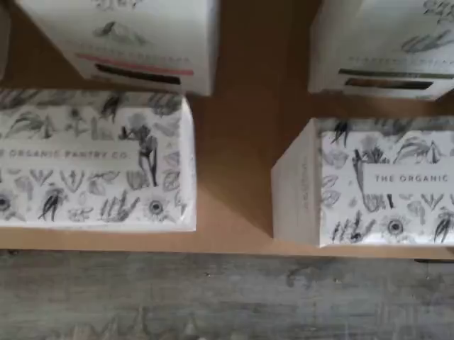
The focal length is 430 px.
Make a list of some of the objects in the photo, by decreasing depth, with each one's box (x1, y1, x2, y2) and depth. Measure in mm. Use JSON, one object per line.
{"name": "white floral patterned box", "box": [309, 0, 454, 101], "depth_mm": 305}
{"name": "white floral patterned box", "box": [15, 0, 220, 96], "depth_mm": 304}
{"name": "white floral patterned box", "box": [272, 117, 454, 246], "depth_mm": 205}
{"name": "white floral patterned box", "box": [0, 90, 196, 232], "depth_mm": 201}

